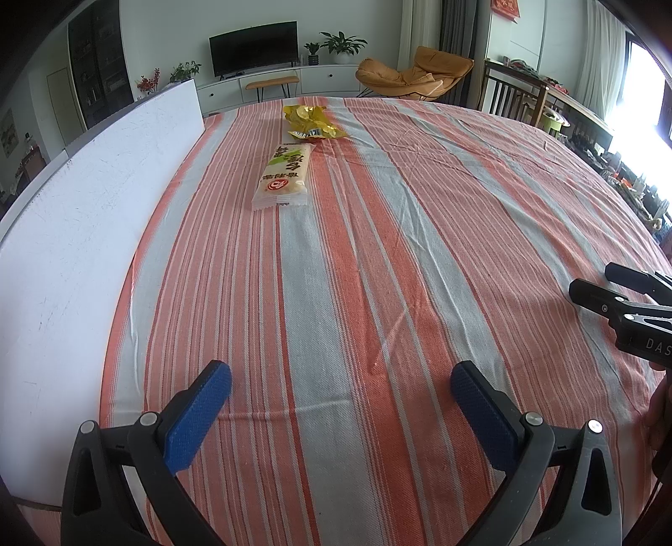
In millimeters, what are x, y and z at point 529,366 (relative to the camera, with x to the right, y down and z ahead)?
(102, 41, 108)

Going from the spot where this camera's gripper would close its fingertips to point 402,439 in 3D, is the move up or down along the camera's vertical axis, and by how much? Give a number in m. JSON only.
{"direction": "down", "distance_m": 0.028}

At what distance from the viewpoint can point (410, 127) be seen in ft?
0.970

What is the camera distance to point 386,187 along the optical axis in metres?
0.198

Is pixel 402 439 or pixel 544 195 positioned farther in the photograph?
pixel 544 195

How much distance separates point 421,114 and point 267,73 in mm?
2354

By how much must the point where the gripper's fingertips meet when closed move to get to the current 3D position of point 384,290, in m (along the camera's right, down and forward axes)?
(0.024, -0.035, 0.007)

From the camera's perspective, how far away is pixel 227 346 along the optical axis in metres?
0.118

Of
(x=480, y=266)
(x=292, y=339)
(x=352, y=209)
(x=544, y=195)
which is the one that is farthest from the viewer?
(x=544, y=195)

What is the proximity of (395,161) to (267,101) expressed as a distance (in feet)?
8.233

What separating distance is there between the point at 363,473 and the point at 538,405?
3.72 inches

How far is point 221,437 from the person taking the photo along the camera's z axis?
0.092 m

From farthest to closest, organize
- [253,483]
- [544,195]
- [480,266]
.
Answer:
1. [544,195]
2. [480,266]
3. [253,483]

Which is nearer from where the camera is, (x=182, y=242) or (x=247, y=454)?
(x=247, y=454)

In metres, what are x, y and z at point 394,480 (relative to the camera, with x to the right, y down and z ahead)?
(0.022, 0.077, 0.083)

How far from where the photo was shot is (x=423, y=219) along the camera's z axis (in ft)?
0.570

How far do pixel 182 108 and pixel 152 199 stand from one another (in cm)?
15.5

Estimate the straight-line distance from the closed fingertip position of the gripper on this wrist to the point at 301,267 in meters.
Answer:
0.055

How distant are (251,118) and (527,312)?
1.430 feet

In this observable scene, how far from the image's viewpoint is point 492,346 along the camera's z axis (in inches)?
4.58

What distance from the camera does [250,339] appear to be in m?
0.121

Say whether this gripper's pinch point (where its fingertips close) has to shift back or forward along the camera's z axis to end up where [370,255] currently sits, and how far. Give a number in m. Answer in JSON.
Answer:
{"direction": "forward", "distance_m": 0.022}

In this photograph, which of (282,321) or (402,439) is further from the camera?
(282,321)

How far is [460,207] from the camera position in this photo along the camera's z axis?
0.185m

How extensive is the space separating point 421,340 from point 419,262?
5.1 cm

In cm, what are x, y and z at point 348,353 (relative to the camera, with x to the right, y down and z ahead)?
(0.4, 2.9, 11.7)

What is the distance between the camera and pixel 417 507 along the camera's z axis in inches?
2.93
